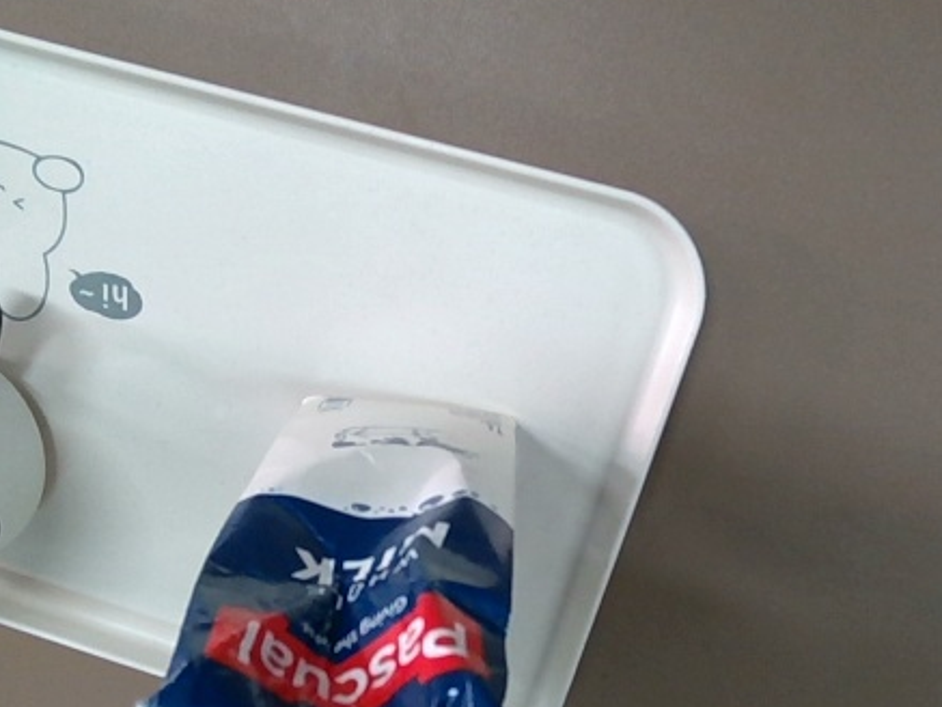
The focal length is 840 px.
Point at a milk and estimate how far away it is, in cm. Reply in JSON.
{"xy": [348, 645], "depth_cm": 14.0}
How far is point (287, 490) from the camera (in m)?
0.17
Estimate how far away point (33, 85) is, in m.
0.29
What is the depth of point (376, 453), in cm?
19.2
